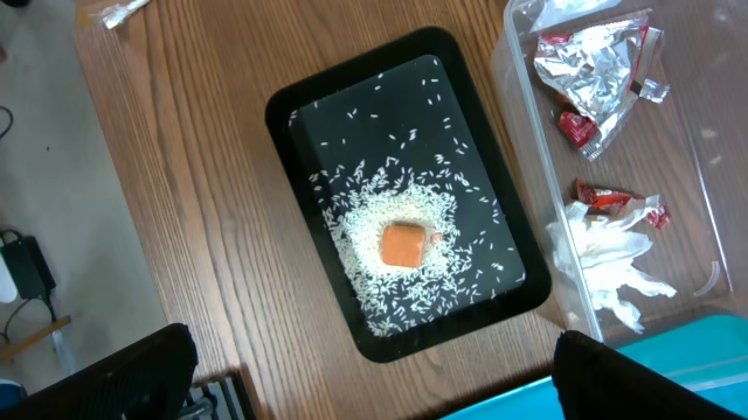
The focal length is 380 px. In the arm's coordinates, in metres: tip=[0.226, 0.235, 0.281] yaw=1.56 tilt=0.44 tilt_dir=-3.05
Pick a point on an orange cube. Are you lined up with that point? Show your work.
Orange cube: pixel (403, 238)
Where the gripper would land: (386, 242)
Offset right in the picture ≈ 0.016 m
Offset up in the picture ≈ 0.004 m
Picture right, in the arm's axes = (cos(yaw), sin(yaw)) = (cos(1.56), sin(1.56)) = (0.011, 1.000)
Picture up, in the arm's axes = (-sin(yaw), cos(yaw)) = (-1.000, 0.011)
Move = offset right · picture right + offset up · picture up = 0.016 · (0.011, 1.000) + 0.004 · (-1.000, 0.011) = (-0.004, 0.016) m
New position = tip + move = (0.226, 0.235) + (-0.004, 0.016) = (0.222, 0.251) m
Distance to move = √((-0.004)² + 0.016²) = 0.016 m
Lined up (within 0.02 m)? 0.016 < 0.02, so yes
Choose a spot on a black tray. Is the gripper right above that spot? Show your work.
Black tray: pixel (429, 42)
Where the gripper would land: (386, 242)
Offset right in the picture ≈ 0.039 m
Offset up in the picture ≈ 0.193 m
Picture right, in the arm's axes = (cos(yaw), sin(yaw)) = (cos(1.56), sin(1.56)) = (0.011, 1.000)
Picture up, in the arm's axes = (-sin(yaw), cos(yaw)) = (-1.000, 0.011)
Move = offset right · picture right + offset up · picture up = 0.039 · (0.011, 1.000) + 0.193 · (-1.000, 0.011) = (-0.193, 0.041) m
New position = tip + move = (0.226, 0.235) + (-0.193, 0.041) = (0.033, 0.276) m
Distance to move = √((-0.193)² + 0.041²) = 0.197 m
Lined up (within 0.02 m)? 0.197 ≥ 0.02, so no
